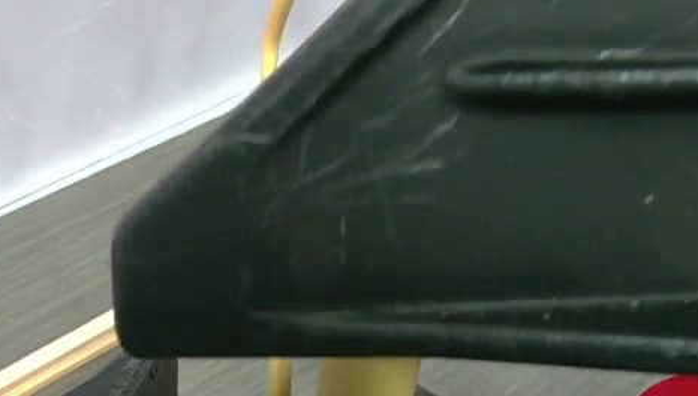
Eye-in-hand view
Is the spot at [484, 89] further back in the scene than the spot at [246, 6]?

nope

Please report the distance between the lens and the spot at [241, 57]. Tell me briefly.

I'd say 655 mm.

Is the spot at [222, 338] farther from the camera than the spot at [207, 380]?

nope

Estimate depth: the spot at [96, 120]. Tell me briefly.

It's about 589 mm away.

